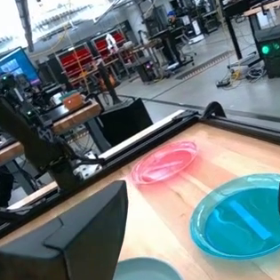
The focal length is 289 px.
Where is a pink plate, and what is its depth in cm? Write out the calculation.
Pixel: (165, 162)
Endpoints: (134, 181), (197, 146)
Span in pixels = √((197 − 134)² + (181 − 146)²) = 72 px
Real span ≈ 15.8 cm
Distance from the camera = focal length × real span / span in pixels = 289 × 15.8 / 72 = 63.4 cm
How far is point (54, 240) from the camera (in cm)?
6.2
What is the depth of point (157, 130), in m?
0.812
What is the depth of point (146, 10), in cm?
500.0
